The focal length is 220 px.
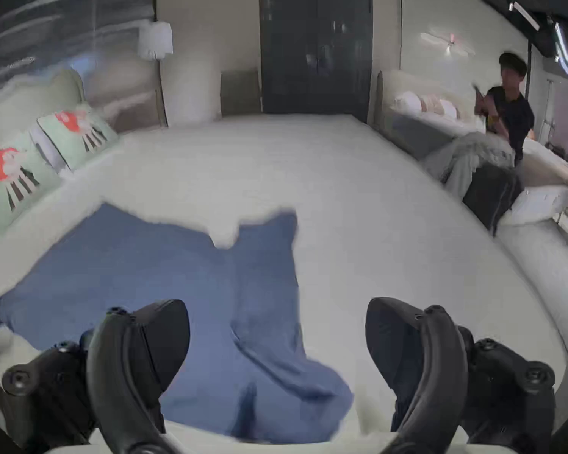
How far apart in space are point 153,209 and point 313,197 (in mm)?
367

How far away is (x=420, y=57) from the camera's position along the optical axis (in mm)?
1953

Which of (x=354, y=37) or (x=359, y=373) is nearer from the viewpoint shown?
(x=359, y=373)

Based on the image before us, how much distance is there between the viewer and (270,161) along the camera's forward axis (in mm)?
629

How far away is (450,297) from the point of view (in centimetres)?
25.5

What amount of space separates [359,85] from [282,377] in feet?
10.241

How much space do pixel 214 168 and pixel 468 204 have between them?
148.0cm

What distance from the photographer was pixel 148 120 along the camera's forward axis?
2015 mm

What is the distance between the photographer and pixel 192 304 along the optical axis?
26.1cm

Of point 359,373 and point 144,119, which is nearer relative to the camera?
point 359,373

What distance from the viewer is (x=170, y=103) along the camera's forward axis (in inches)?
89.22

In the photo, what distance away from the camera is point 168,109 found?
2314mm

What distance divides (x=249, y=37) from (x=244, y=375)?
2988mm

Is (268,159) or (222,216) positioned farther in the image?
(268,159)

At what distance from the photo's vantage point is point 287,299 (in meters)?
0.275

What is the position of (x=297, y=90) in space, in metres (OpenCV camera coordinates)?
(0.180, -1.736, 2.375)

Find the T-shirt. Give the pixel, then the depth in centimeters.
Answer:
(161, 277), 29.1 centimeters

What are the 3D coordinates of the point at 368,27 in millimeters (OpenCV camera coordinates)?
(1108, -2512, 1790)
